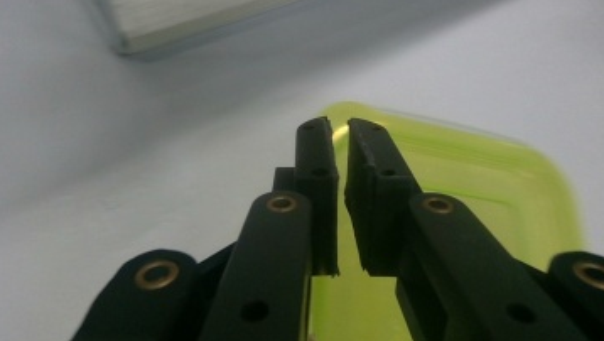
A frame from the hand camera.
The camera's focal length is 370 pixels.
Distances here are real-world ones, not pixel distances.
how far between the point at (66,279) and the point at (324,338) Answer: Roughly 10.1 cm in a straight line.
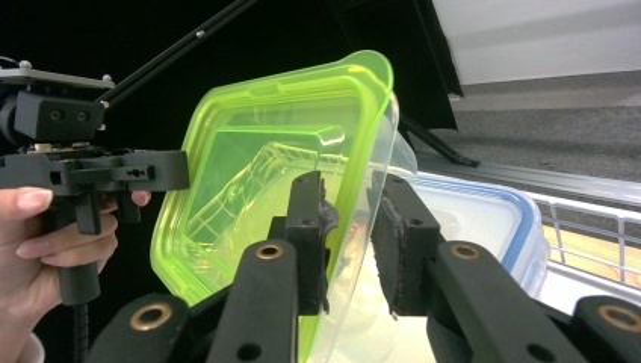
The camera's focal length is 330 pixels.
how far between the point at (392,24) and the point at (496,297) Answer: Roughly 140.7 cm in a straight line.
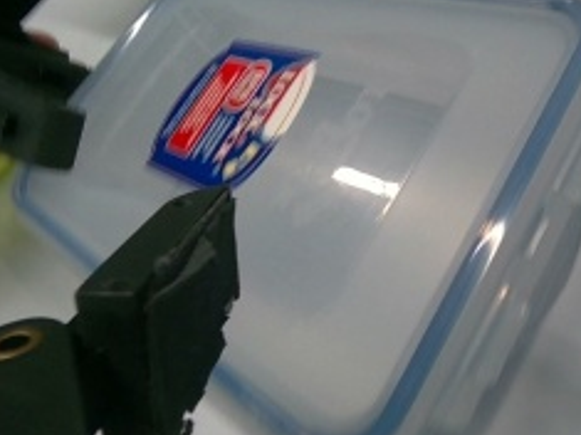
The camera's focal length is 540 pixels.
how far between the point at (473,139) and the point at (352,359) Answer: Roughly 5.4 cm in a straight line.
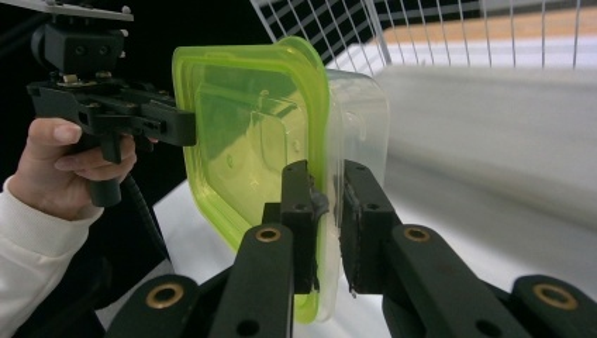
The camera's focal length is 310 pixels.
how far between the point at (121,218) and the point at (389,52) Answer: Roughly 113.1 cm in a straight line.
